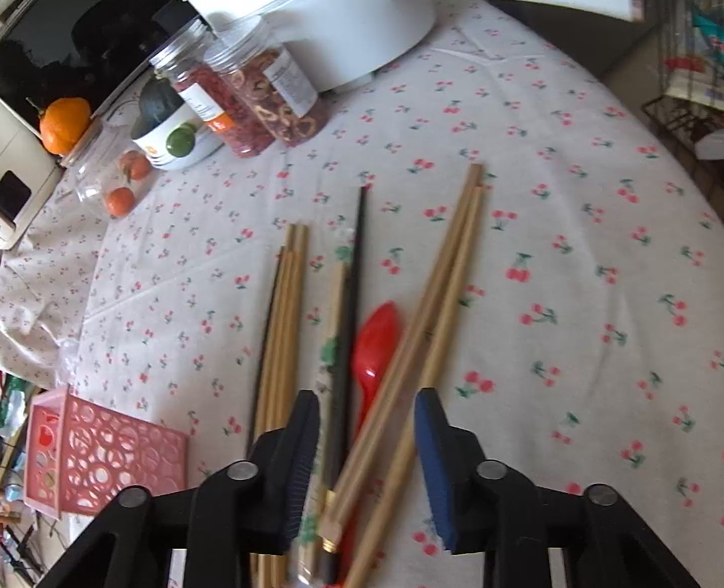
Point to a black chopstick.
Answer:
(354,303)

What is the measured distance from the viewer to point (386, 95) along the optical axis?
30.3 cm

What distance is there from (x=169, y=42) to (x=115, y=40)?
29.0cm

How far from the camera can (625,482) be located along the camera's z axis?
116 mm

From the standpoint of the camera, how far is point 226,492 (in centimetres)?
5.8

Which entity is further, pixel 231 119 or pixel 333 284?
pixel 231 119

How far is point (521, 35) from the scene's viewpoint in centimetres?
27.0

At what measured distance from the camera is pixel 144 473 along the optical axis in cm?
18.6

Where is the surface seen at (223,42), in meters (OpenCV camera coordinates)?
(-0.114, -0.205, 0.241)

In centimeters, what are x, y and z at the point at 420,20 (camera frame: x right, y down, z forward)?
(5.5, -26.4, 28.8)

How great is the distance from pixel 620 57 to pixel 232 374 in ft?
2.95

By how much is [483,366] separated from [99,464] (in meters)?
0.22

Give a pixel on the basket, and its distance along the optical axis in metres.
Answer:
(110, 458), 0.167 metres

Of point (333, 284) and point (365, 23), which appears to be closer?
point (333, 284)

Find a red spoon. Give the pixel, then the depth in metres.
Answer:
[374,348], 0.197 metres

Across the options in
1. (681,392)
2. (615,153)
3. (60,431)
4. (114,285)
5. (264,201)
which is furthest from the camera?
(114,285)

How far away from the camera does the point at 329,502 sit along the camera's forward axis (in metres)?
0.16

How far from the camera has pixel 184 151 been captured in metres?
0.32

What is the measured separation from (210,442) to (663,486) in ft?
0.85

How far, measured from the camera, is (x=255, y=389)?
0.730 ft
